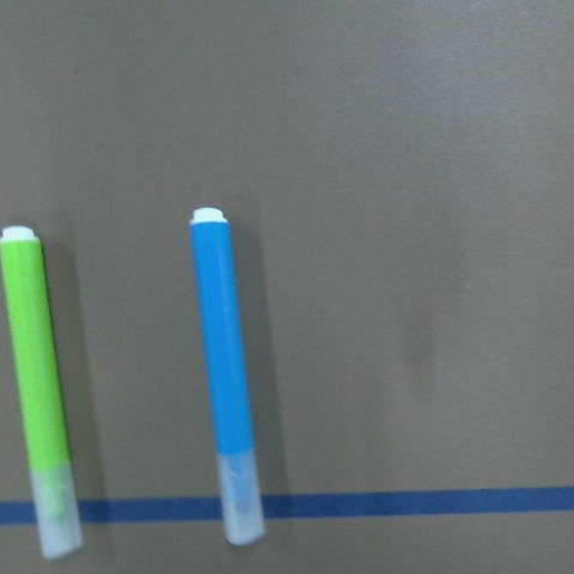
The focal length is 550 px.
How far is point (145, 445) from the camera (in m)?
0.241
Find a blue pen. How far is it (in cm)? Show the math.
Pixel: (211, 236)
Edge pixels: (207, 207), (246, 543)
Size in the image = sqrt((246 - 207)**2 + (543 - 207)**2) = 338 px
True size ~ 14.1 cm
Distance = focal length * true size / size in the image = 550 * 14.1 / 338 = 22.9 cm
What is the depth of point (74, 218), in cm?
24.5
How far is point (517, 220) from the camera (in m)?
0.232
